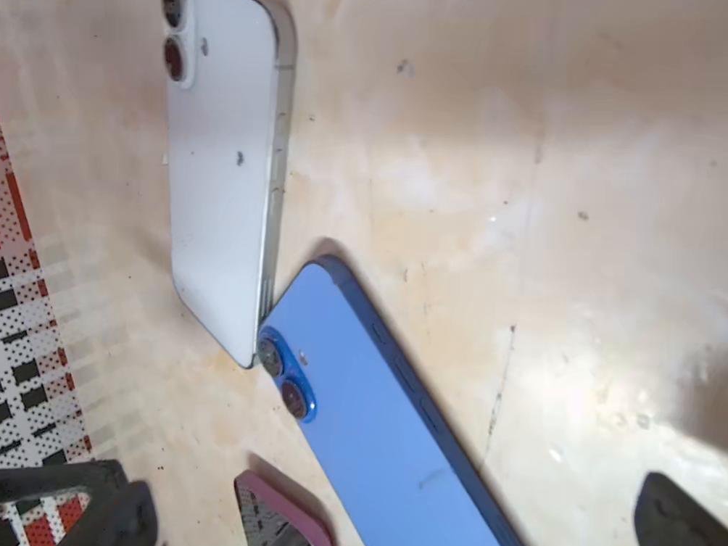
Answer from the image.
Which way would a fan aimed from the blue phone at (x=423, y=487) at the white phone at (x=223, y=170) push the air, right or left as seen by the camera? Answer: Left
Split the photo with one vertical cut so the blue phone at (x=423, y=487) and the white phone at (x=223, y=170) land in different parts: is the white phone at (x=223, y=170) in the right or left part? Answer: Left
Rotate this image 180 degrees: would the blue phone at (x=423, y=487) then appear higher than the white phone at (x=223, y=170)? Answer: Yes
